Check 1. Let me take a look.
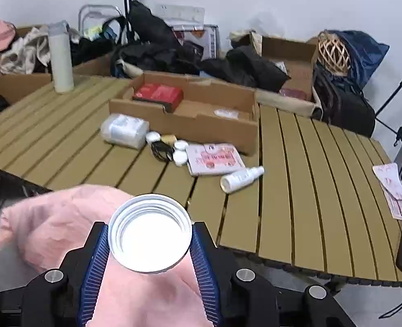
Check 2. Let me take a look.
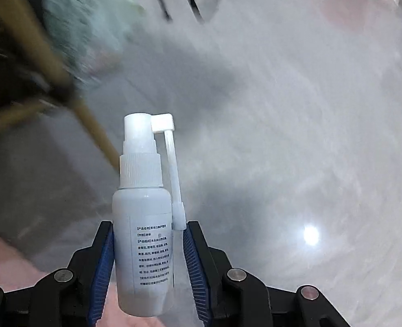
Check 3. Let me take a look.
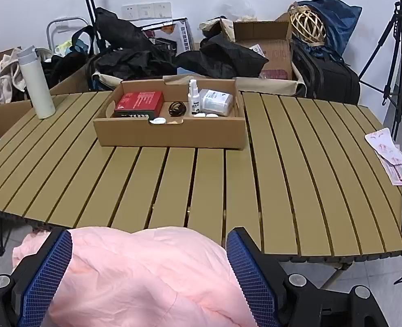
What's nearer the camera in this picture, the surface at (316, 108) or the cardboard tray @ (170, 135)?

the cardboard tray @ (170, 135)

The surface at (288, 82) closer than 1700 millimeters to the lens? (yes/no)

yes

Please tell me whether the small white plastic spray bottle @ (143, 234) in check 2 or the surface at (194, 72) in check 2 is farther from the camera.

the surface at (194, 72) in check 2

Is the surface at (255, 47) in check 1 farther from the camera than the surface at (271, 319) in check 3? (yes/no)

yes

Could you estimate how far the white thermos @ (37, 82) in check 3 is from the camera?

569 millimeters

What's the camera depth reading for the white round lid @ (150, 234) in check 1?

119 millimeters

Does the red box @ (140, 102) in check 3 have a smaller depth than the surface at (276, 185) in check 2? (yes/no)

no

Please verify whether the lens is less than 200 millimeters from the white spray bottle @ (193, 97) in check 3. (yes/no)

no

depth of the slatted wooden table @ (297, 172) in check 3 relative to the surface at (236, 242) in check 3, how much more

355 millimeters

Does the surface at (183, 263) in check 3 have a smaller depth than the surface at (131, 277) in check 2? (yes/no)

no

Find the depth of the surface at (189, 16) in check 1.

1106 millimeters

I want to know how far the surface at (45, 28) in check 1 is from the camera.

801 millimeters

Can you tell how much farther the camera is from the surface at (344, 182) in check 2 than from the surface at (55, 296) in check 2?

345 millimeters

